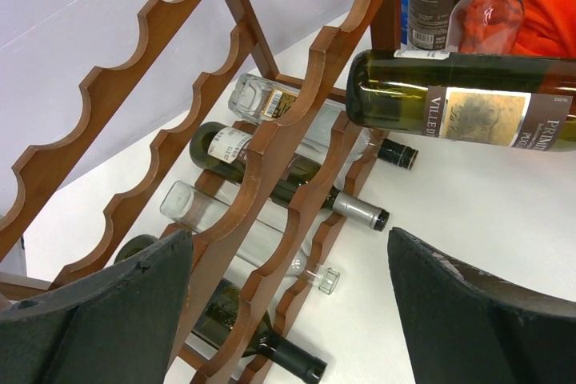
Input: find the forward offset of the black cap seen at 397,154 from the fingertips along the tool axis
Answer in m. Number only.
Output: 0.245
Input: Does reaching the black cap seen at 397,154 mean moving the hand left or right?
Output: right
Input: Distance between end-effector fingertips and the wine bottle seen at 218,143? Answer in m. Number only.
Output: 0.356
